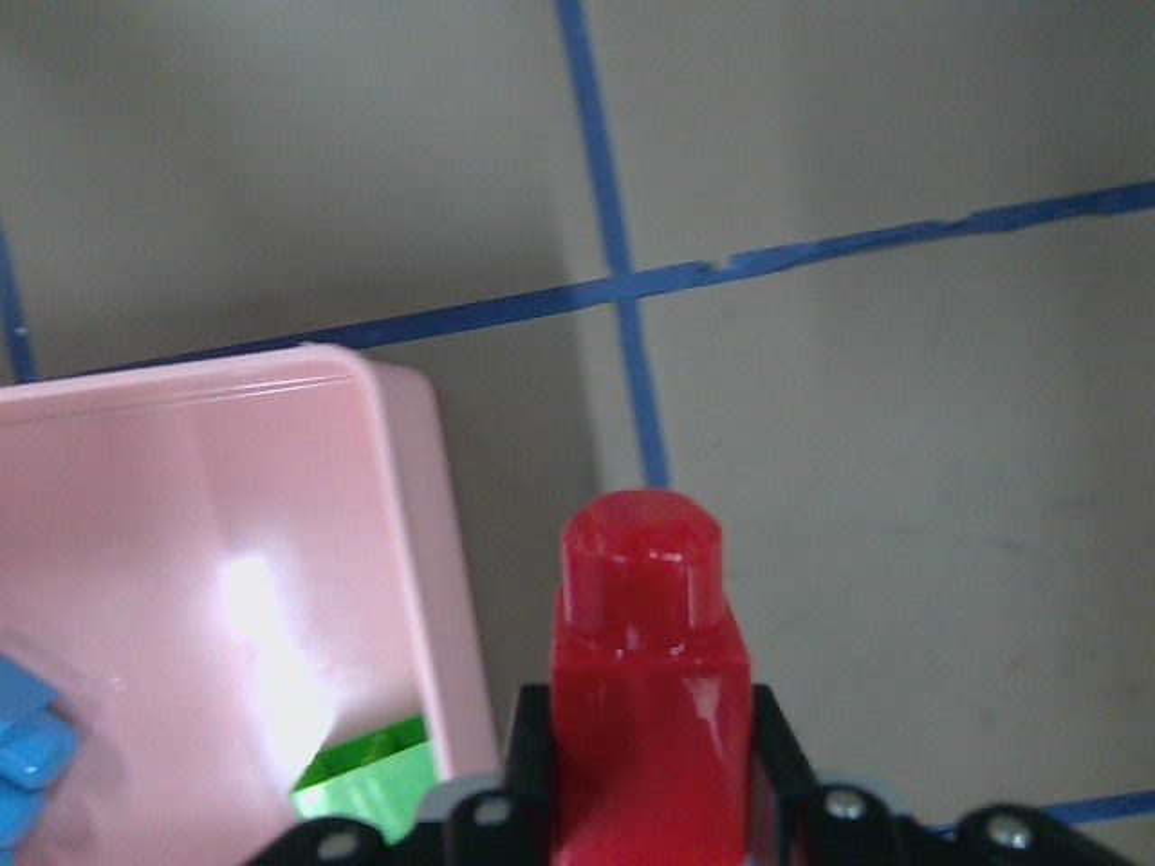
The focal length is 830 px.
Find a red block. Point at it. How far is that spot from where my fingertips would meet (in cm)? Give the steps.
Where the fingertips would meet: at (644, 740), depth ≈ 16.0 cm
Red block: at (652, 659), depth ≈ 13.0 cm
Forward = object depth − fingertip depth = 13.0 − 16.0 = -3.0 cm
Right of the fingertips ≈ -0.1 cm
Down from the fingertips ≈ -2.4 cm
Straight-line distance = √(forward² + right² + down²) = √((-3.0)² + (-0.1)² + (-2.4)²) = 3.8 cm
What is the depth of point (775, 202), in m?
0.312
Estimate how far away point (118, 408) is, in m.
0.331
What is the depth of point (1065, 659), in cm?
32.8
